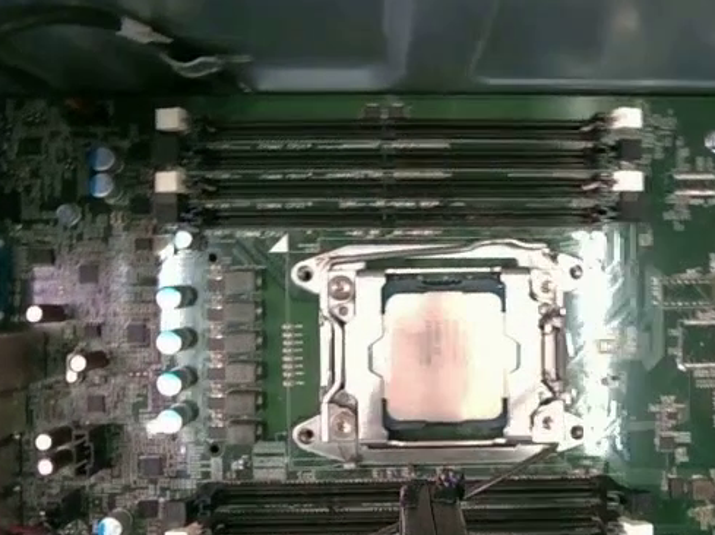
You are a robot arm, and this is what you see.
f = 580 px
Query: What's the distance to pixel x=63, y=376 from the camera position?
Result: Along the camera's viewing axis, pixel x=63, y=376 is 206 mm out.
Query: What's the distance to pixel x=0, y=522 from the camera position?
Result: Along the camera's viewing axis, pixel x=0, y=522 is 194 mm out.
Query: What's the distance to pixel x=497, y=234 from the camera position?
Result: Along the camera's viewing axis, pixel x=497, y=234 is 201 mm out.
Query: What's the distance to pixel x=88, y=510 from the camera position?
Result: Along the camera's viewing axis, pixel x=88, y=510 is 204 mm out.
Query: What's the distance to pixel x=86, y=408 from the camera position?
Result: Along the camera's viewing axis, pixel x=86, y=408 is 205 mm out.
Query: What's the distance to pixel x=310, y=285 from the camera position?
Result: Along the camera's viewing axis, pixel x=310, y=285 is 203 mm out.
